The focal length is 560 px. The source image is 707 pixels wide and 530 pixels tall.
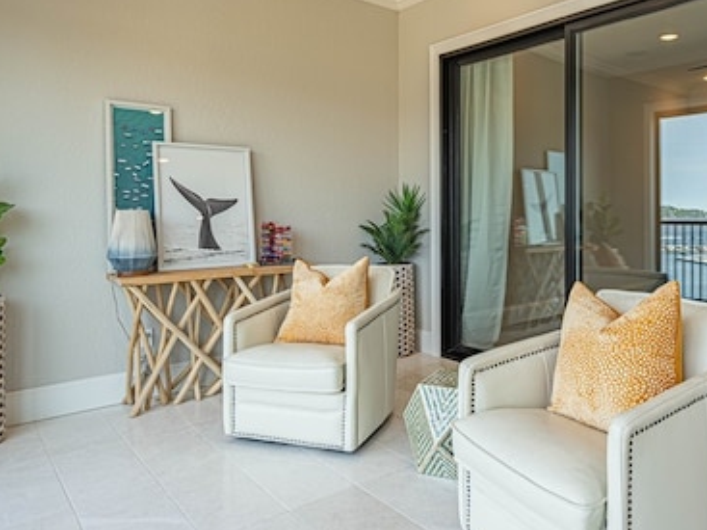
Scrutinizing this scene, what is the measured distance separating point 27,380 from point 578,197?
3236 millimetres

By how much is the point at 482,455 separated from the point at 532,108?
266cm

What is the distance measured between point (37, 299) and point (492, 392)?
2648mm

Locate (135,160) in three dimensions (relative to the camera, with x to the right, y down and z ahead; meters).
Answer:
(-1.26, -0.64, 3.61)

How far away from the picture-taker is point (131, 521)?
2.31 meters

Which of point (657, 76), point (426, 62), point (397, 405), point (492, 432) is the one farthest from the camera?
point (426, 62)

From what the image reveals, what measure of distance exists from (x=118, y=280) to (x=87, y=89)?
1122 mm

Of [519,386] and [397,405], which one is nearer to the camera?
[519,386]

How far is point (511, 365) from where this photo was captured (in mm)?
1938

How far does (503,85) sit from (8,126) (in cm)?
297

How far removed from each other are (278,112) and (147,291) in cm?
146

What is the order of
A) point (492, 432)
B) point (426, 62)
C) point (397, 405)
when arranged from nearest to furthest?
point (492, 432), point (397, 405), point (426, 62)

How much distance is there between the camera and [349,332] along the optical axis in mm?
2608

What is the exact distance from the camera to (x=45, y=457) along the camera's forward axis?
296cm

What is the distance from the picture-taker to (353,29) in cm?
433

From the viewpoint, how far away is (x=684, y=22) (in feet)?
8.56

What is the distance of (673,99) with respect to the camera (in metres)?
2.72

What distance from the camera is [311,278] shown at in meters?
3.08

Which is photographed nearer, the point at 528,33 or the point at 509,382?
the point at 509,382

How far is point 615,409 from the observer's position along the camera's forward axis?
162 centimetres

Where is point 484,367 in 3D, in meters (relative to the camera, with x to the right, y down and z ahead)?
(0.46, 0.35, 1.90)

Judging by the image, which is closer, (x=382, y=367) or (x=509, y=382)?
(x=509, y=382)

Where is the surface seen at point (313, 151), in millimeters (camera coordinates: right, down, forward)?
(-271, -852, 4238)
